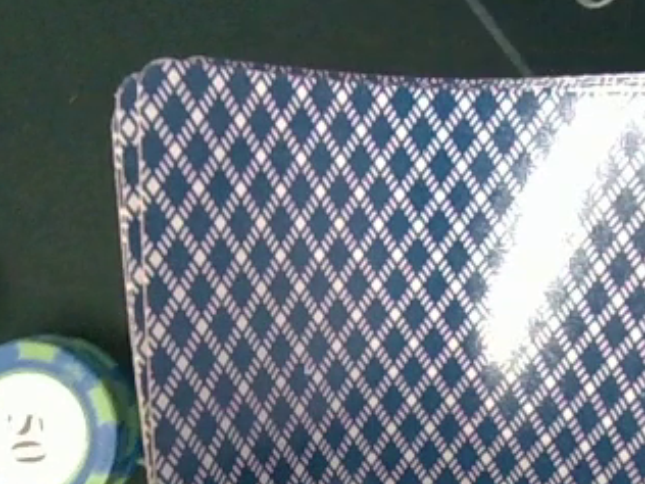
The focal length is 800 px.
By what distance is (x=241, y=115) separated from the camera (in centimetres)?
7.3

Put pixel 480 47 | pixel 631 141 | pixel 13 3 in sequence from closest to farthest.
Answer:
pixel 631 141 → pixel 480 47 → pixel 13 3

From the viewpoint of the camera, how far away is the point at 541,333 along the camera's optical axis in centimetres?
7.2

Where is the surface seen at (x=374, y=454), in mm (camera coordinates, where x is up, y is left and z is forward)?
(-20, -5, 75)

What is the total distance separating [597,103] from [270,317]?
0.117 feet

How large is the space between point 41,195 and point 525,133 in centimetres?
14.8

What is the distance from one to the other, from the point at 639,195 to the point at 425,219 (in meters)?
0.020

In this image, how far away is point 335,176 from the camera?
0.074 metres

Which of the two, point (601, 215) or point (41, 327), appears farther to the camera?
point (41, 327)

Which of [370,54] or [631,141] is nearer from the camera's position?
[631,141]

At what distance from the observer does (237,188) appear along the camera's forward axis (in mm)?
73

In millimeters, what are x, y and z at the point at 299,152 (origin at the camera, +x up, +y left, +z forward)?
(8, 2, 74)

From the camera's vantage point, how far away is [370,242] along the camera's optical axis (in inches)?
2.92

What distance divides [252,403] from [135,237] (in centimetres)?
1.8

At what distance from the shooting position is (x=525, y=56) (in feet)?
0.592

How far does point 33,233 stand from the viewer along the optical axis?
7.70 inches

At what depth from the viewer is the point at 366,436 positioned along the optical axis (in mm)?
75

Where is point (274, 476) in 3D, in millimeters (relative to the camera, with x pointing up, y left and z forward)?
(-22, 4, 75)

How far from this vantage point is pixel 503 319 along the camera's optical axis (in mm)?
73

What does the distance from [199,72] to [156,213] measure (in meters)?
0.013

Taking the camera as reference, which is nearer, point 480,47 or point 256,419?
point 256,419

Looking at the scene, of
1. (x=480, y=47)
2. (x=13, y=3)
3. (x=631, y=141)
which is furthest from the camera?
(x=13, y=3)
